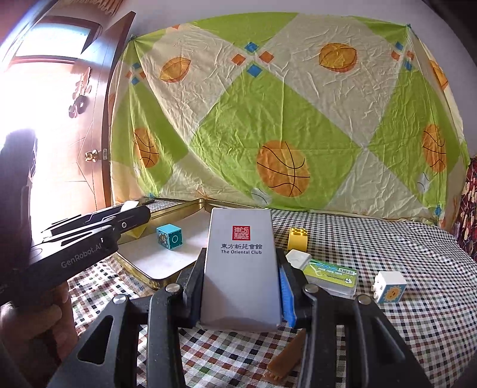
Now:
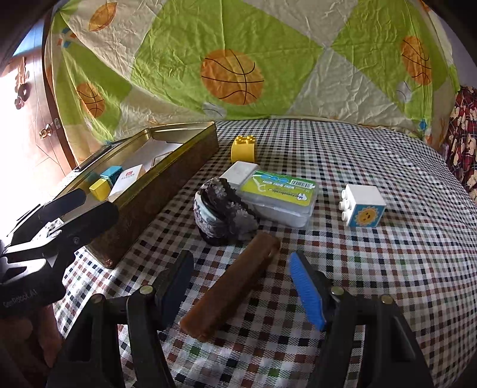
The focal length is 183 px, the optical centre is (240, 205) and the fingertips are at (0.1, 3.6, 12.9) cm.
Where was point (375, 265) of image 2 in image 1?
[398, 327]
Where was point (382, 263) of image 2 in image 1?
[403, 325]
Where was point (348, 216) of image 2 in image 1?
[379, 294]
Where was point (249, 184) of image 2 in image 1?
[308, 269]
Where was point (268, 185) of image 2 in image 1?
[323, 271]
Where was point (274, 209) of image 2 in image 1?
[328, 289]
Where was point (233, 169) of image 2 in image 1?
[291, 256]
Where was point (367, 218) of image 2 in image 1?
[393, 295]
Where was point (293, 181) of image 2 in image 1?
[340, 269]
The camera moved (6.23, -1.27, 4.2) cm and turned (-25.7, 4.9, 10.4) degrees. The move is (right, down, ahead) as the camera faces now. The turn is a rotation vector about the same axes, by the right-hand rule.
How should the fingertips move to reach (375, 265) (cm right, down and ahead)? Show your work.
In image 1: (398, 327)
Lens distortion: too large to triangulate
Estimated depth ≈ 12.4 cm
Right of the camera ≈ 12.0 cm
Down from the camera ≈ 5.3 cm
Offset = (right, down, depth) - fingertips = (12.0, 5.3, 12.4) - (0.1, 3.6, 12.9) = (11.9, 1.7, -0.5) cm
Is that point where the fingertips would close? no
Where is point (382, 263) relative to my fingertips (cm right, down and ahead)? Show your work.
In image 1: (403, 325)
Lens distortion: too large to triangulate
Estimated depth ≈ 12.3 cm
Right of the camera ≈ 12.8 cm
Down from the camera ≈ 5.2 cm
Offset = (right, down, depth) - fingertips = (12.8, 5.2, 12.3) - (0.1, 3.6, 12.9) = (12.7, 1.6, -0.6) cm
Is that point where the fingertips would close? no
